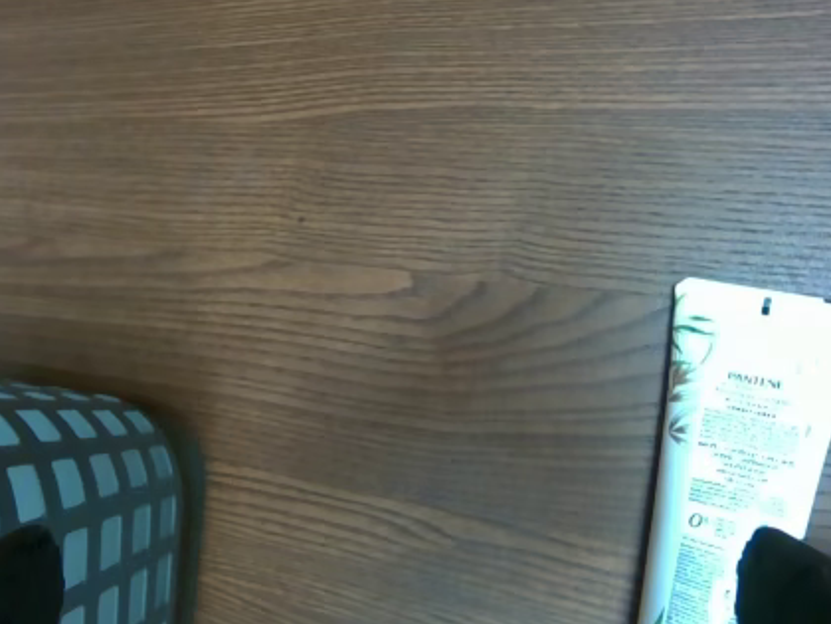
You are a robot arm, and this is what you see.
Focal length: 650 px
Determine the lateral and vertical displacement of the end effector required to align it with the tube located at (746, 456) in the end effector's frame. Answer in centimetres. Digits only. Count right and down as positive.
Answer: [15.1, 9.2]
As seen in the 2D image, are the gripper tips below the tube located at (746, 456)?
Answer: yes
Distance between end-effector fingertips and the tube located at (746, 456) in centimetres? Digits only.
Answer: 23.3
